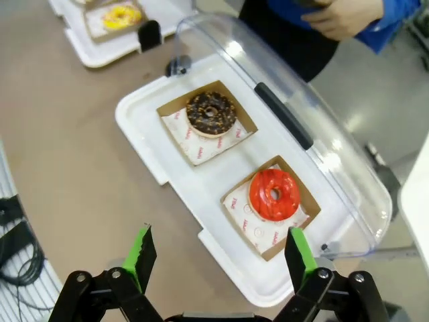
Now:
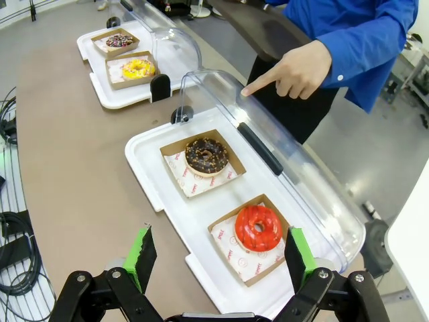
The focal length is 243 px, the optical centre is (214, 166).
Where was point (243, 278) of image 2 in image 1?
[260, 249]
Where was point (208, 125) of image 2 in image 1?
[209, 76]
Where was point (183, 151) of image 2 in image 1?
[183, 108]
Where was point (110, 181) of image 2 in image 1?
[103, 153]
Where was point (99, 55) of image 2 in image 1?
[76, 7]
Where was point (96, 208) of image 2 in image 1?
[93, 188]
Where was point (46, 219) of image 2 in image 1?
[40, 208]
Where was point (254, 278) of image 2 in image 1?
[271, 248]
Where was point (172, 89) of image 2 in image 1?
[164, 36]
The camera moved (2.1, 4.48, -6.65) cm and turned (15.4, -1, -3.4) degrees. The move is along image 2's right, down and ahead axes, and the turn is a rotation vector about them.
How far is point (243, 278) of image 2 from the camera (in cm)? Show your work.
In image 1: (260, 249)
Lens distortion: too large to triangulate
Estimated depth ≈ 41.0 cm
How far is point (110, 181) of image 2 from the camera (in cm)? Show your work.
In image 1: (103, 153)
Lens distortion: too large to triangulate
Estimated depth ≈ 47.4 cm
